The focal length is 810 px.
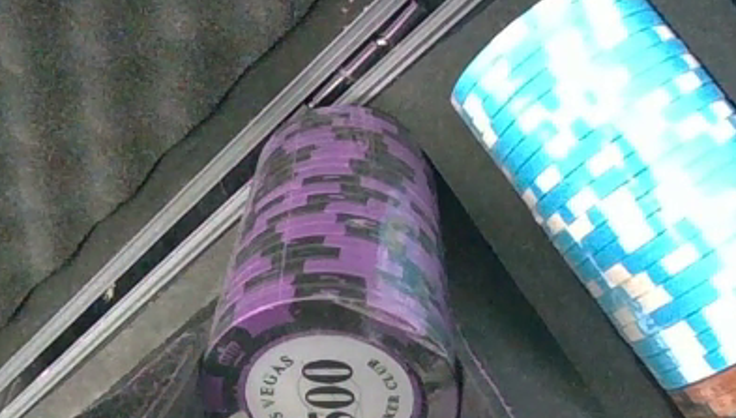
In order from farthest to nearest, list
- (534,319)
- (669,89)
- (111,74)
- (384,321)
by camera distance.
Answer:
(111,74), (534,319), (669,89), (384,321)

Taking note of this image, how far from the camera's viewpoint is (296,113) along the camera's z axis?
7.03 inches

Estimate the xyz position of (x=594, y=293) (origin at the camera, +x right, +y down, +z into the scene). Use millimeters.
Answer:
(41, 16, 150)

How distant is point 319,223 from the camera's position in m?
0.133

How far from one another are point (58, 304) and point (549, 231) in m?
0.139

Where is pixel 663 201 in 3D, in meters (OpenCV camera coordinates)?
(0.048, -0.001, 0.135)

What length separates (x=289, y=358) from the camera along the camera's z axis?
12.0 cm

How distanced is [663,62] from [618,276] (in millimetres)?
37

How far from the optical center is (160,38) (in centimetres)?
18.4

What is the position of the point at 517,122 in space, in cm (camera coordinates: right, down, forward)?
(2.6, -1.5, 14.5)

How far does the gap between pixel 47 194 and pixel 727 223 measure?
16.2 centimetres

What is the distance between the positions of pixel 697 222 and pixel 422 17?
0.068 meters

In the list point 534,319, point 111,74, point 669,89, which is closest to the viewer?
point 669,89

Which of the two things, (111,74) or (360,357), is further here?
(111,74)

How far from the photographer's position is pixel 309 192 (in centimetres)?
14.3

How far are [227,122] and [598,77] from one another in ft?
0.296

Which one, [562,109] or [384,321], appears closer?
[384,321]

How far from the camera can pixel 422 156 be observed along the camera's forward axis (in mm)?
169

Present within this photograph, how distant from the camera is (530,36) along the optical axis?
0.141m

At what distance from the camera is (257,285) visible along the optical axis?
12.5 cm

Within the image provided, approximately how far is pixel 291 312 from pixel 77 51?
10.3 centimetres

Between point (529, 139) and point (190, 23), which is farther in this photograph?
point (190, 23)

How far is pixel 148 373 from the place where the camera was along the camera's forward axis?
4.52 inches
